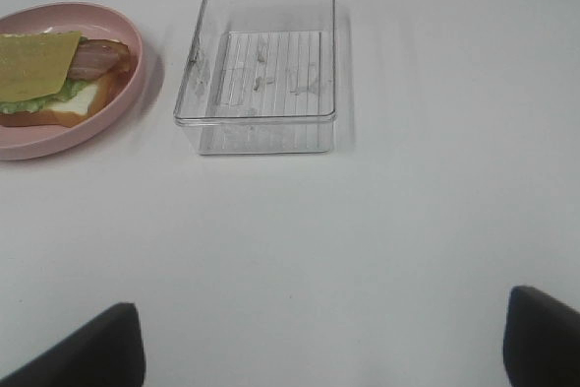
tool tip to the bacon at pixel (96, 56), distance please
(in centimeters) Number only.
43.4
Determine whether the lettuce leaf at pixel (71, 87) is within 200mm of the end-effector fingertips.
nope
